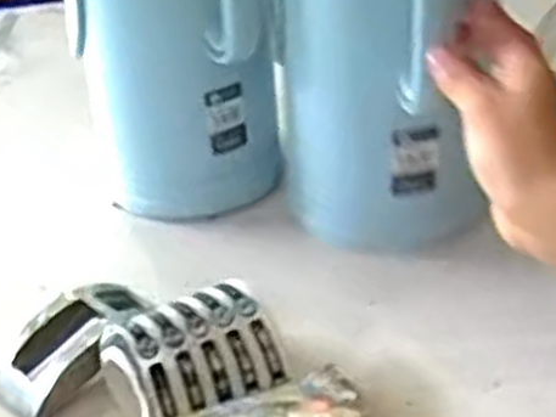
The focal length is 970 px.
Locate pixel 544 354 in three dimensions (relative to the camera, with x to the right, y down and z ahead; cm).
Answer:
(17.1, 9.5, 64.5)

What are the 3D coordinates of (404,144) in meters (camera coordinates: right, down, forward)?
(0.086, -0.043, 0.689)

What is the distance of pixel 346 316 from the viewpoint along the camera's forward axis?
672 mm

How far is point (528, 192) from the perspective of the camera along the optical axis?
526 millimetres

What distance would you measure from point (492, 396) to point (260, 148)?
0.934 ft

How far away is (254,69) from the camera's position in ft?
2.458

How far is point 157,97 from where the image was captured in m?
0.754

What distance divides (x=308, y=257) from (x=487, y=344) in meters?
0.151

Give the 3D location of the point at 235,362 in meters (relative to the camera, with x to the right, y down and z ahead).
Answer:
(-0.026, 0.097, 0.603)

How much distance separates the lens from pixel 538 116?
0.541 m

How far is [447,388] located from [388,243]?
0.469 ft

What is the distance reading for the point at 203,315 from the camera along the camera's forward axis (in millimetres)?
604

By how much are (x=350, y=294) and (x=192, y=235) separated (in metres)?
0.144

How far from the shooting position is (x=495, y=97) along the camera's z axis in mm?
554

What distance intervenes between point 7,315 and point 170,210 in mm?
160

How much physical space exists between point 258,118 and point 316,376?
0.257 metres

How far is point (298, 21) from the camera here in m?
0.684

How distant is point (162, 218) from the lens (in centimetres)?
78.2
